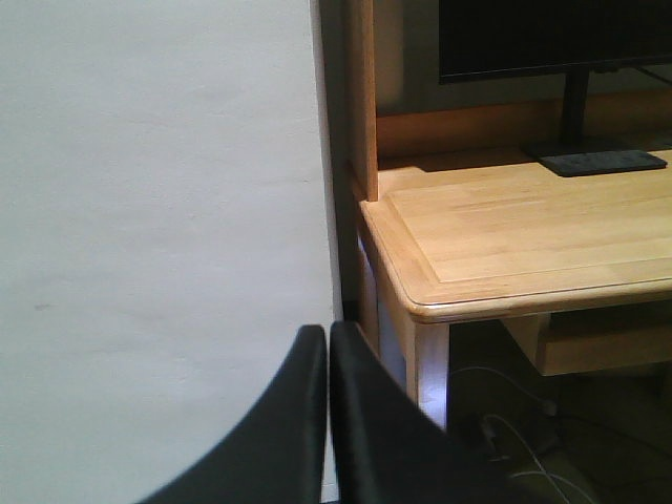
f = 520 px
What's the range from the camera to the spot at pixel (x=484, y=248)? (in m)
~0.620m

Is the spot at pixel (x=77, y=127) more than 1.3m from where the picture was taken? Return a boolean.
false

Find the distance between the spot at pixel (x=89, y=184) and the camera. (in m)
~0.739m

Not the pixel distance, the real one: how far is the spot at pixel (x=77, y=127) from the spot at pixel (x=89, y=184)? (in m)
~0.081m

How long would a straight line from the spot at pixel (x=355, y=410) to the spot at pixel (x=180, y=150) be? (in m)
~0.697m

